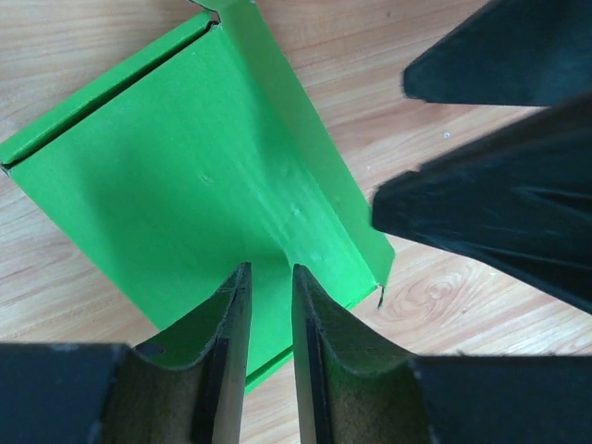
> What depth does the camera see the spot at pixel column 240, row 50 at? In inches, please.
Roughly 5.1 in.
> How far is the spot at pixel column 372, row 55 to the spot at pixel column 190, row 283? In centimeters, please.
About 12.5 cm apart.
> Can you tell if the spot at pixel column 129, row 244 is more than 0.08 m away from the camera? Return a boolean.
true
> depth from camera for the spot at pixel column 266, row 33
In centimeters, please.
Roughly 14.3 cm.
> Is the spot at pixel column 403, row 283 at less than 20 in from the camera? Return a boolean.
true
